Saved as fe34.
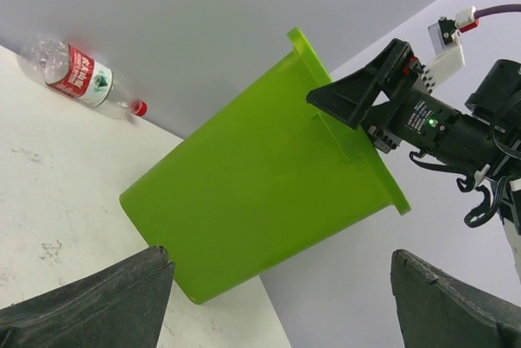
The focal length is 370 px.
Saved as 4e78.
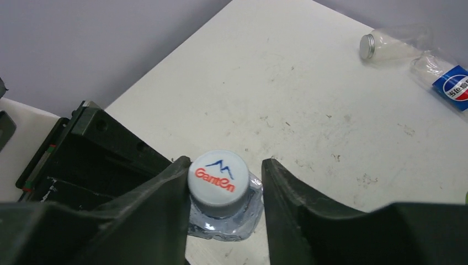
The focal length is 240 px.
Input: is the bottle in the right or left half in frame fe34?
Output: Left
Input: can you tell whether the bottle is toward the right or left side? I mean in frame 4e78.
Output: Right
